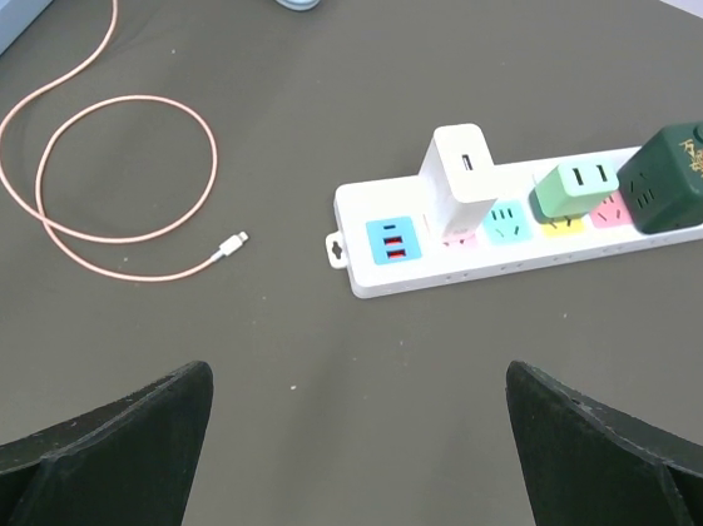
[request] For someone facing the lens head-on, which arm, right or left, would have to reach across their body to touch the white power strip @ (x=511, y=243)?
[reply] Right
[request] Of the two upright gridlines in a rule-of-thirds overlay, which one, left or right, is more distant from the white power strip @ (x=511, y=243)?
[reply] Left
